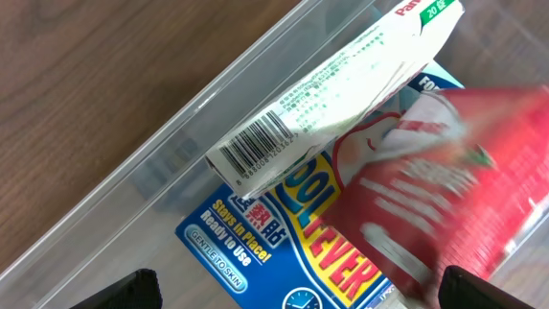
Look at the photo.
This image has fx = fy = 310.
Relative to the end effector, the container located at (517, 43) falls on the right.
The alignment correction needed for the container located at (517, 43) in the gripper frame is 0.16 m to the right and 0.06 m up.
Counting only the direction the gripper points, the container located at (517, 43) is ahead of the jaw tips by 0.16 m.
